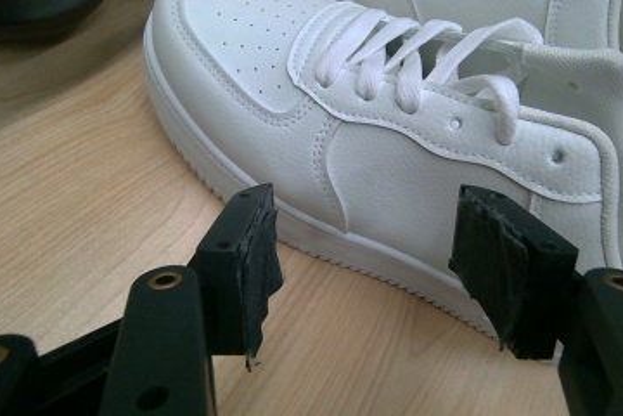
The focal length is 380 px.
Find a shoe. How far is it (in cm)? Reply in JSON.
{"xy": [291, 110], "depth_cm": 14.2}
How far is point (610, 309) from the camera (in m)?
0.06
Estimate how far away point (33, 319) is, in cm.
13.8
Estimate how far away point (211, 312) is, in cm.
7.4
